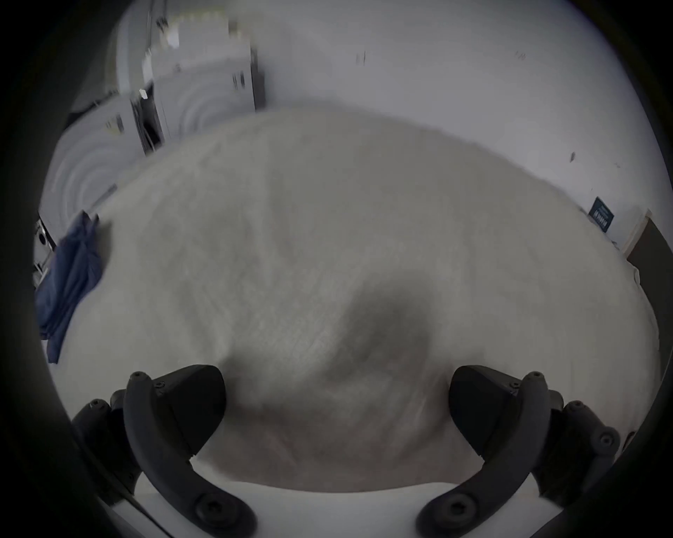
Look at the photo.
> please estimate depth for the spot at pixel x=312, y=216
Round it. Write numbers in words.
Sixteen centimetres.
> Measured from the camera, is the spot at pixel x=234, y=262 farther than the spot at pixel x=259, y=339? Write 1 for yes and 0 for no.
1
> Give me the depth of the spot at pixel x=293, y=319. Round it. Write numbers in words.
Ten centimetres.
> For the spot at pixel x=467, y=230 and the spot at pixel x=472, y=298, which is farther from the camera?
The spot at pixel x=467, y=230.
> Not the pixel distance, the real one: how far is the spot at pixel x=467, y=230 from the spot at pixel x=293, y=319? Round it. Write numbers in words.
Seventeen centimetres.
> Range to the spot at pixel x=354, y=181? Round it. Write numbers in words.
Twenty-two centimetres.
